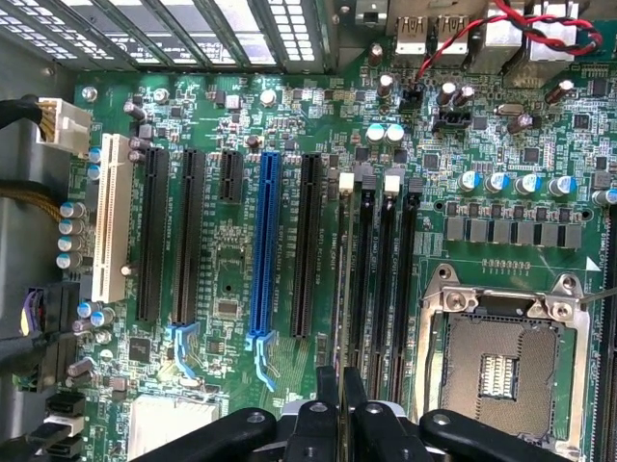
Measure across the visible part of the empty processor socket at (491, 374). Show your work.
True size ~ 5.1 cm
Edge pixels: (442, 370), (553, 381)
Size in the image = sqrt((553 - 442)**2 + (381 - 370)**2) = 112 px
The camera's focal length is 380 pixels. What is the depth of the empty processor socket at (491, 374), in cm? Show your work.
Depth = focal length * true size / size in the image = 380 * 5.1 / 112 = 17.3 cm
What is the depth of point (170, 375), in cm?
20.3
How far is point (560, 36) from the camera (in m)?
0.15
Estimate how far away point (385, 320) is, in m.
0.19
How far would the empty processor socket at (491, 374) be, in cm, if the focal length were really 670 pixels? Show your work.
Depth = focal length * true size / size in the image = 670 * 5.1 / 112 = 30.5 cm
